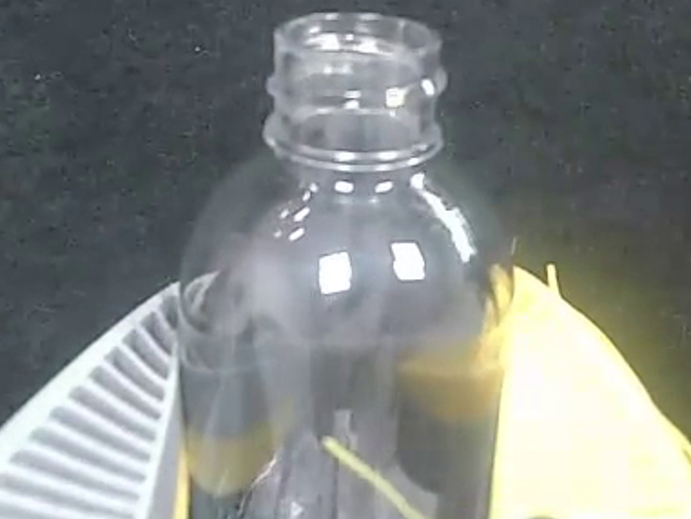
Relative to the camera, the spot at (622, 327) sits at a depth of 19 cm.
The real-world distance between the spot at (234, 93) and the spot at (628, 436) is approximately 11 cm.
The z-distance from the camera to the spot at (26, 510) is 9 cm.
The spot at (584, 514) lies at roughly 8 cm from the camera.
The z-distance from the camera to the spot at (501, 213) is 19 cm.
